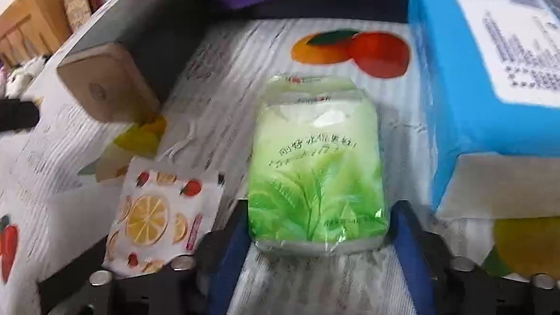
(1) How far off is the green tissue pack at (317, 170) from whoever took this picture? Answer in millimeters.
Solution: 115 millimeters
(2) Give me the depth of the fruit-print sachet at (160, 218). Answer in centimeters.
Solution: 12.1 centimeters
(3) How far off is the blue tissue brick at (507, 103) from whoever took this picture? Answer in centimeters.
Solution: 8.4 centimeters
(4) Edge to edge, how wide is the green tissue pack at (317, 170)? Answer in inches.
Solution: 2.1 inches
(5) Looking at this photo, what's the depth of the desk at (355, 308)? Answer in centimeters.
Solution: 10.0 centimeters
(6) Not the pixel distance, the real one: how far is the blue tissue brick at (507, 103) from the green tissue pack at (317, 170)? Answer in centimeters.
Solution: 7.5 centimeters
